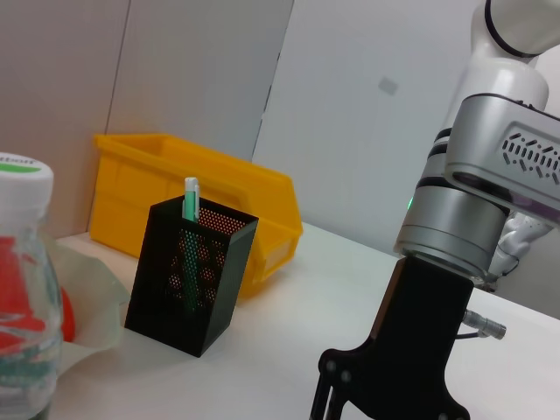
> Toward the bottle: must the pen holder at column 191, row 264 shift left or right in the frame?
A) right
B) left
B) left
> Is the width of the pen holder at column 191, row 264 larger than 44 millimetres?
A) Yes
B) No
A) Yes
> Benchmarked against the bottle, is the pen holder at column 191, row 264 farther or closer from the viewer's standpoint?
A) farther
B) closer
A) farther
